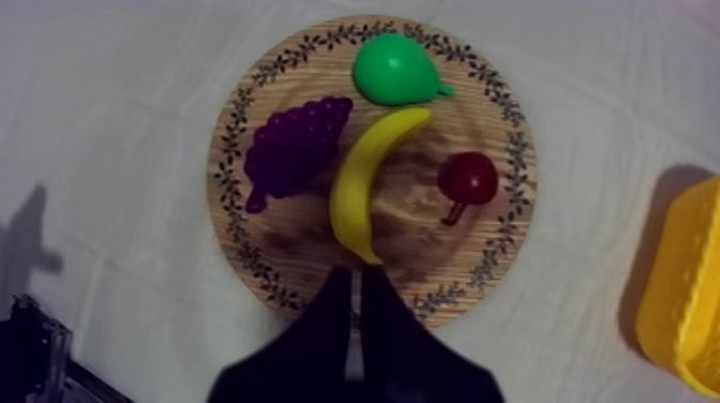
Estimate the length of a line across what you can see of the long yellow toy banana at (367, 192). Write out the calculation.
True span ≈ 12.3 cm
Endpoints: (348, 249), (394, 112)
Span in pixels = √((394 − 348)² + (249 − 112)²) = 145 px
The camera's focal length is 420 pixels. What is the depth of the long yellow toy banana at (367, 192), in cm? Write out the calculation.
Distance from the camera = focal length × true span / span in pixels = 420 × 12.3 / 145 = 35.6 cm
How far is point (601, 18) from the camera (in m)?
0.390
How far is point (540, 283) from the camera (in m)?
0.368
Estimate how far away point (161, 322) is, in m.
0.371
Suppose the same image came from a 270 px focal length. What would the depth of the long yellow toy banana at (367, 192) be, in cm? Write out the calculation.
Distance from the camera = focal length × true span / span in pixels = 270 × 12.3 / 145 = 22.9 cm
